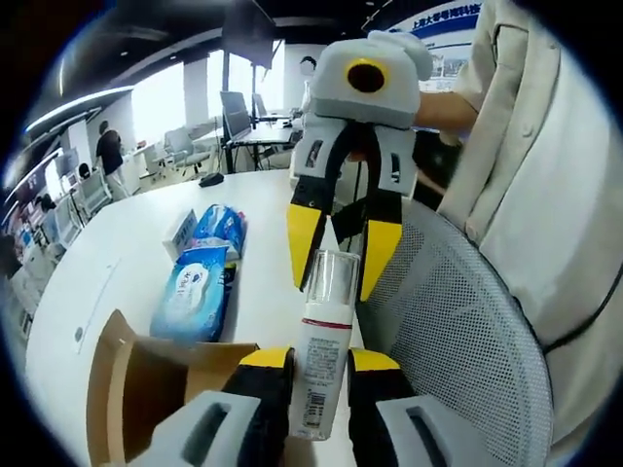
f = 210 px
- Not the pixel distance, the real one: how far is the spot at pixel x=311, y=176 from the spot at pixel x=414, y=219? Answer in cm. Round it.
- About 20 centimeters, straight-line.
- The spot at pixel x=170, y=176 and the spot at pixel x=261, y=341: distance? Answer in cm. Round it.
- About 390 centimeters apart.
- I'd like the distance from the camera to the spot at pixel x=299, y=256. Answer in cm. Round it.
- The spot at pixel x=299, y=256 sits about 11 centimeters away.
